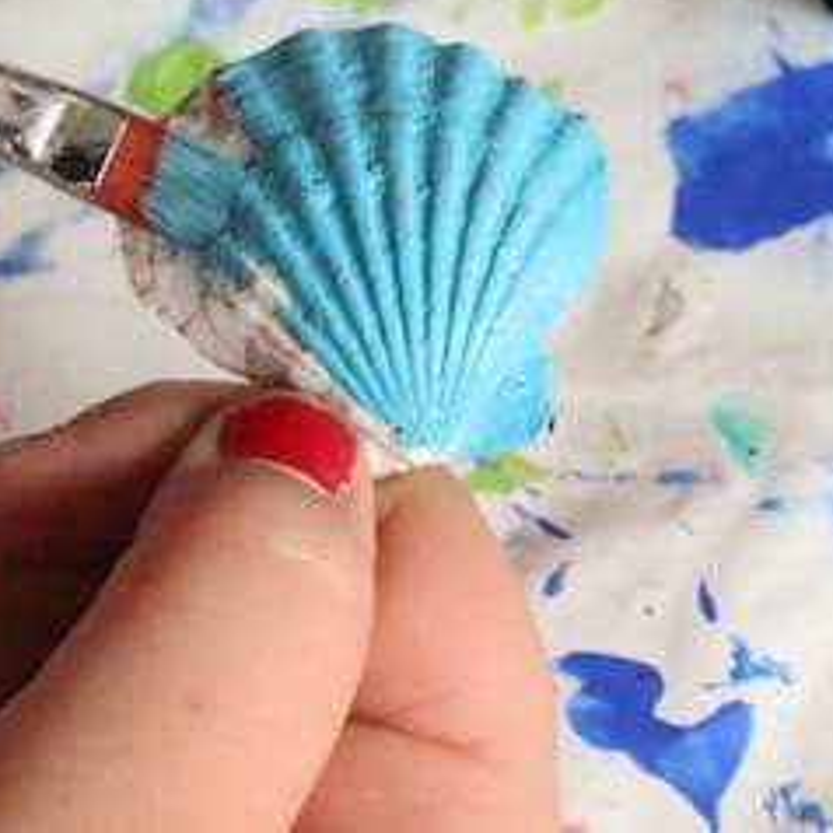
the scallop shell at (390, 236) width, estimated: 3.5 cm
the scallop shell at (390, 236) range from camera: 28.7 cm
